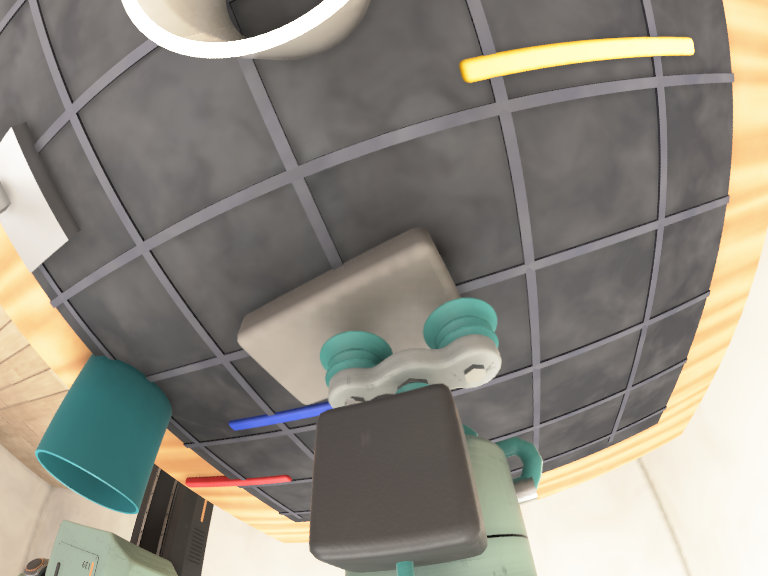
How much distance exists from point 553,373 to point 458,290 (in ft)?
0.402

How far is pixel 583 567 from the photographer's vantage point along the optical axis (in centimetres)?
115.5

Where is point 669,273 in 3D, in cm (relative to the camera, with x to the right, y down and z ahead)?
(21.0, -1.1, 20.0)

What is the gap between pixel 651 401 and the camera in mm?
298

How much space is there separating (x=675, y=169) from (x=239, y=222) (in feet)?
0.835

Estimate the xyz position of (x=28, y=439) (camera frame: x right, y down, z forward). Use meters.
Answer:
(-3.307, 1.409, 1.859)

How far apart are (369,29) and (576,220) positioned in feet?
0.473

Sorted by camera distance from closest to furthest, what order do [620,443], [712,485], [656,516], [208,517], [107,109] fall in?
[107,109] → [620,443] → [208,517] → [712,485] → [656,516]

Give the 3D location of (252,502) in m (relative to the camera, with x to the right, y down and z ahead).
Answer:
(-0.169, 0.276, 0.375)

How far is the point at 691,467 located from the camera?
3.142 ft

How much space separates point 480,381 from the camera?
13.3 cm

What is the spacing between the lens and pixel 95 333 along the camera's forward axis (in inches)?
7.88

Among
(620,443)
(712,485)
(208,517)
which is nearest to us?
(620,443)

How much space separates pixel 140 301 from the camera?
18.7cm

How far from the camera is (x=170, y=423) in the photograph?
10.27 inches

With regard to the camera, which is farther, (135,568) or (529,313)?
(135,568)

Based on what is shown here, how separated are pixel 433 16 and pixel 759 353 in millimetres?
1196

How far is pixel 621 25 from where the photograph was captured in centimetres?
11.3

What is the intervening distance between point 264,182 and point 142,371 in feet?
0.610

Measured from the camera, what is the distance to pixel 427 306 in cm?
17.5

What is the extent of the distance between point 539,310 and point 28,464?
17.030 feet

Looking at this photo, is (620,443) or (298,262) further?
(620,443)

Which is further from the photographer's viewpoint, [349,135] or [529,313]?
[529,313]
